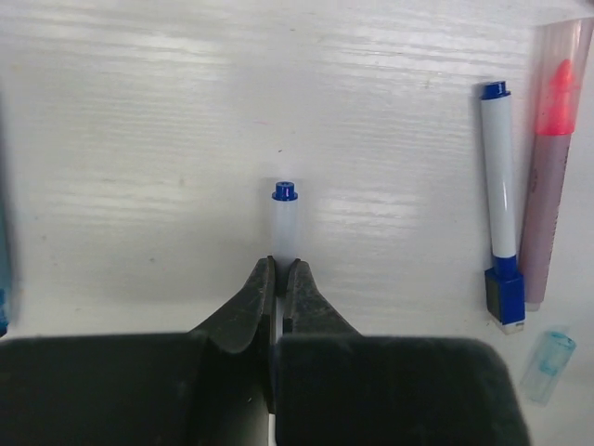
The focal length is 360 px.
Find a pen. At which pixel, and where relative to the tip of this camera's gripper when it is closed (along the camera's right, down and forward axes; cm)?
(286, 225), offset (0.1, -1.7, -0.5)

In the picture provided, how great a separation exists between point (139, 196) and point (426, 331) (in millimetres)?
143

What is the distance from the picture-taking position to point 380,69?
0.13 metres

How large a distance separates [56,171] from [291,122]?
9.1 cm

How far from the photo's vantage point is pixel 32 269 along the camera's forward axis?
0.15 m

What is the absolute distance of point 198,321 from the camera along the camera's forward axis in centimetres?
16.5

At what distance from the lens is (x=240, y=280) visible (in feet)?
0.52

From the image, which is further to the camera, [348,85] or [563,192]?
[563,192]

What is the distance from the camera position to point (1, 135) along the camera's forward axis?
0.13 meters

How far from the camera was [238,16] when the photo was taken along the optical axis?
4.74 inches

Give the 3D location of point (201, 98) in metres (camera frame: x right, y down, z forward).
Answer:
(-0.035, -0.046, 0.130)

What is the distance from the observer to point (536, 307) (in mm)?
166

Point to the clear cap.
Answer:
(548, 354)

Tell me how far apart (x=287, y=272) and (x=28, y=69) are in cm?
11.2

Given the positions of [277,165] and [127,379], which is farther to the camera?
[277,165]

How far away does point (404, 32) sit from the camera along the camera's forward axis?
0.13 m

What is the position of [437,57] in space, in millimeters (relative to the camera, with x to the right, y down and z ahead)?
(50, -61, 129)

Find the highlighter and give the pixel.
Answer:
(548,177)

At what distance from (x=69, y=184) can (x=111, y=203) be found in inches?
0.65
